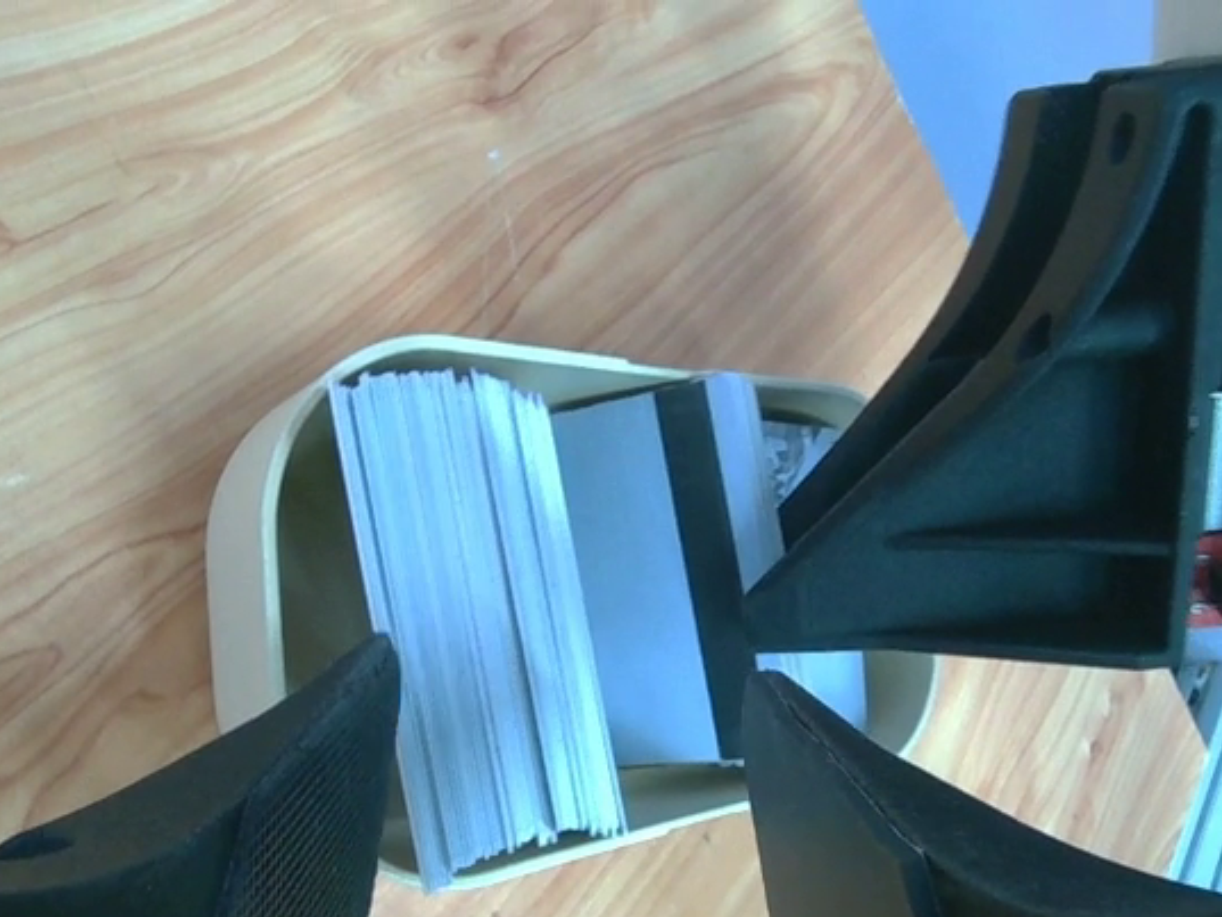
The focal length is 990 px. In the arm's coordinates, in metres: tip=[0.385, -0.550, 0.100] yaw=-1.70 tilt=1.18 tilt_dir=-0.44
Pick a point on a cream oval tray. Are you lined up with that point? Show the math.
Cream oval tray: at (262, 499)
Spot straight below the gripper: (488, 685)
Error right in the picture: about -0.037 m
Error up in the picture: about 0.029 m
Picture right, in the arm's axes = (cos(yaw), sin(yaw)) = (cos(-1.70), sin(-1.70)) = (-0.129, -0.992)
Picture up, in the arm's axes = (-sin(yaw), cos(yaw)) = (0.992, -0.129)
Move = error right * picture right + error up * picture up = -0.037 * (-0.129, -0.992) + 0.029 * (0.992, -0.129) = (0.034, 0.033) m
Target = tip + move = (0.385, -0.550) + (0.034, 0.033) = (0.419, -0.517) m
Length of the move = sqrt(0.034^2 + 0.033^2) = 0.047 m
Lined up (within 0.02 m)? 0.047 >= 0.02, so no
